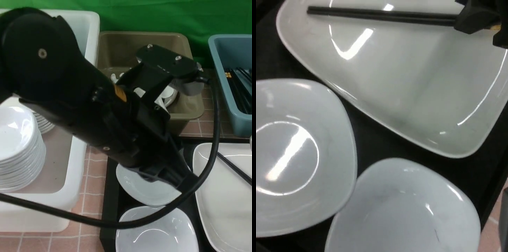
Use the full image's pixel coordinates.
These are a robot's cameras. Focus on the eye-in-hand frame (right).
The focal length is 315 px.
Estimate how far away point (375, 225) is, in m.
0.292
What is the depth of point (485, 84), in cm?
35.8
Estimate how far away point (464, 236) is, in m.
0.304
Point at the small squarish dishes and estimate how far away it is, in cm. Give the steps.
Location: (272, 158)
Edge pixels: (263, 80), (280, 235)
Size in the image = sqrt((280 - 263)^2 + (235 - 80)^2) = 156 px
Actual size: about 13.0 cm
Depth = focal length * actual size / size in the image = 315 * 13.0 / 156 = 26.2 cm
